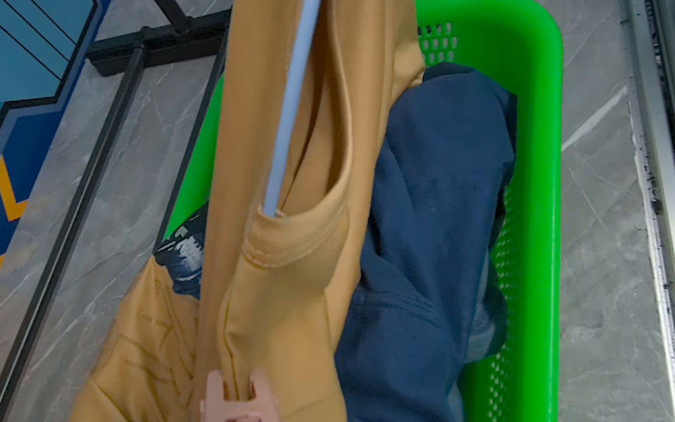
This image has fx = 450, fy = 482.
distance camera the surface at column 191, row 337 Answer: 27.6 centimetres
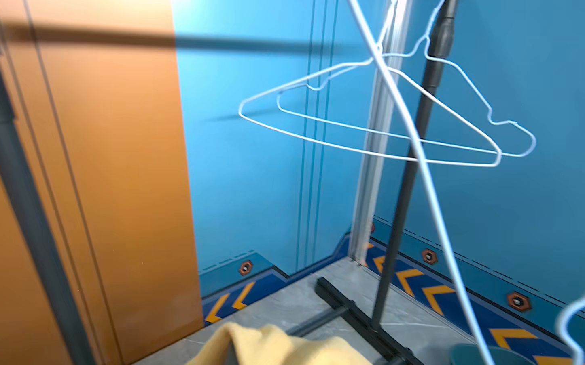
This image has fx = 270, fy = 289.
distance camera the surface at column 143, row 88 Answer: 44.0 centimetres
